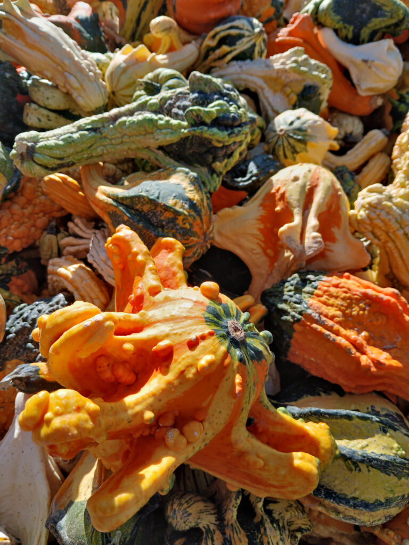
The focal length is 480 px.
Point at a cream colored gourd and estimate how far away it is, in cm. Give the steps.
Location: (142, 66)
Endpoints: (106, 82), (197, 46)
Size in the image = √((197 - 106)² + (82 - 46)²) = 98 px
True size ≈ 8.4 cm
Distance = focal length × true size / size in the image = 480 × 8.4 / 98 = 41.1 cm
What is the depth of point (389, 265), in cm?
39.3
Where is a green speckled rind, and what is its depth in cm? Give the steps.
Location: (150, 129)
Endpoints: (10, 155), (254, 115)
Size in the image = √((254 - 10)² + (155 - 115)²) = 247 px
True size ≈ 18.8 cm
Distance = focal length × true size / size in the image = 480 × 18.8 / 247 = 36.5 cm
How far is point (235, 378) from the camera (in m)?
0.28
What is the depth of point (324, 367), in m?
0.36
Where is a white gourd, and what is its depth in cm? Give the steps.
Location: (366, 63)
Endpoints: (318, 33), (398, 79)
Size in the image = √((398 - 318)² + (79 - 33)²) = 92 px
True size ≈ 8.7 cm
Distance = focal length × true size / size in the image = 480 × 8.7 / 92 = 45.4 cm
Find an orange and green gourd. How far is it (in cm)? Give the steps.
Location: (165, 389)
Endpoints: (57, 311), (312, 489)
Size in the image = √((312 - 57)² + (489 - 311)²) = 311 px
True size ≈ 17.5 cm
Distance = focal length × true size / size in the image = 480 × 17.5 / 311 = 27.0 cm
